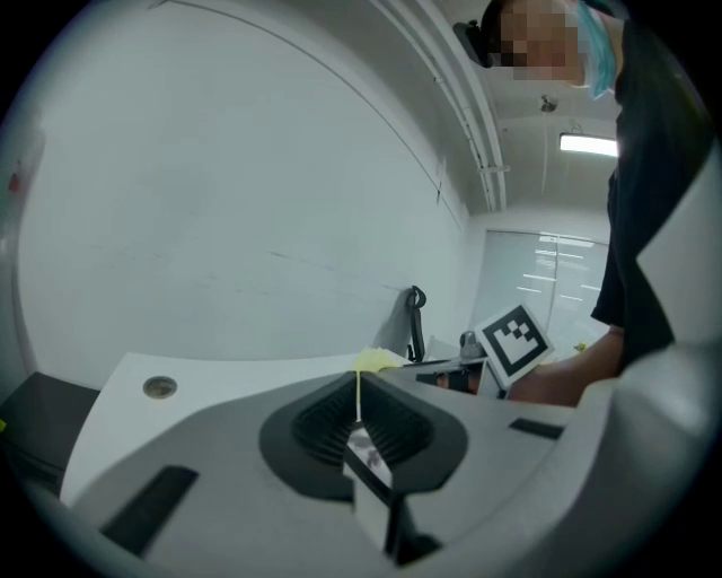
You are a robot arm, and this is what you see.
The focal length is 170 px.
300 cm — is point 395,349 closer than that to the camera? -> yes
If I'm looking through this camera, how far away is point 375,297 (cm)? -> About 105.3 cm from the camera.
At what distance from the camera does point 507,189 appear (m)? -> Point 507,189 sits about 1.910 m away.
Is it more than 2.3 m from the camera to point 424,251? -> no
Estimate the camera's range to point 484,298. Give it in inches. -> It's 81.4 in away.
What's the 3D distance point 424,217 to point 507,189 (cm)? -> About 202.7 cm.
